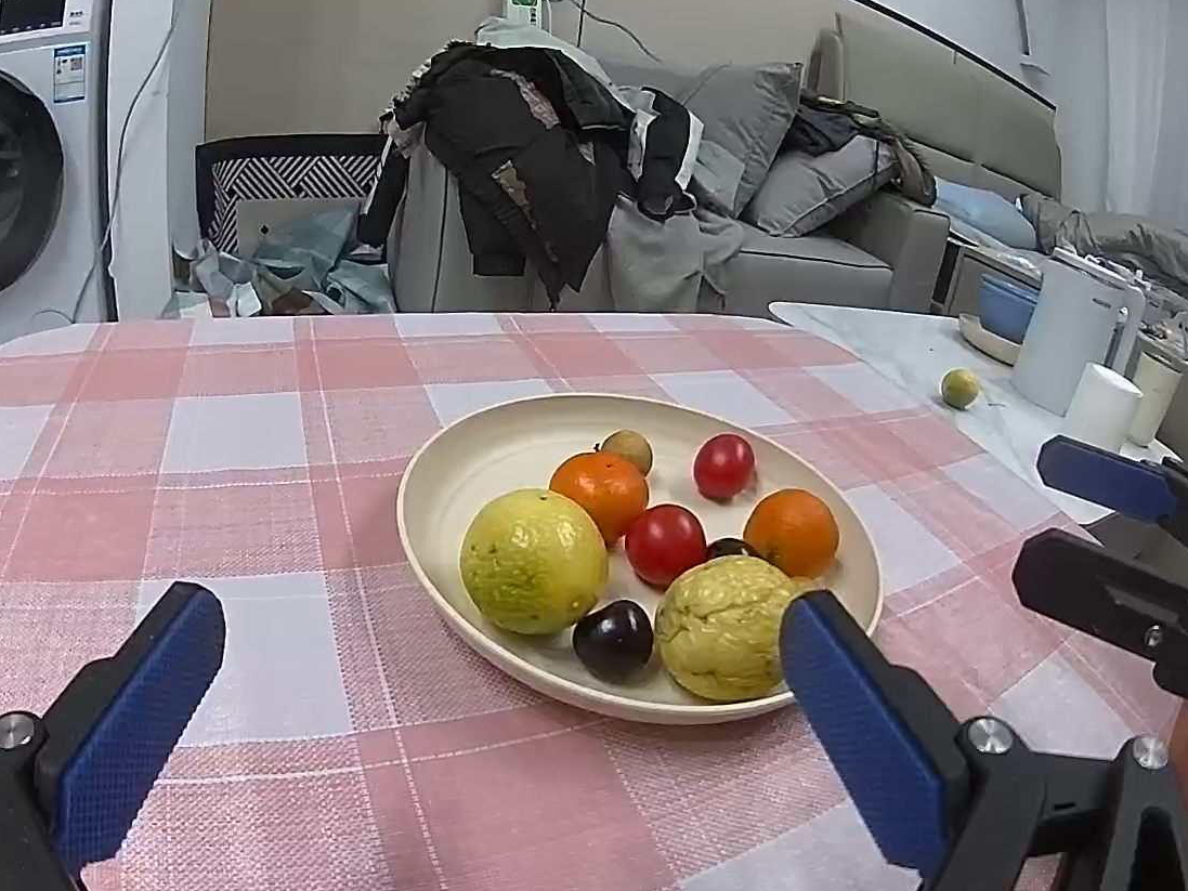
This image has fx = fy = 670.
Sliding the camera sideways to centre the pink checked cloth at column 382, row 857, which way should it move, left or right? Left.
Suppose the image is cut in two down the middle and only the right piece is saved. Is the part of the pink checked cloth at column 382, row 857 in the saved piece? No.
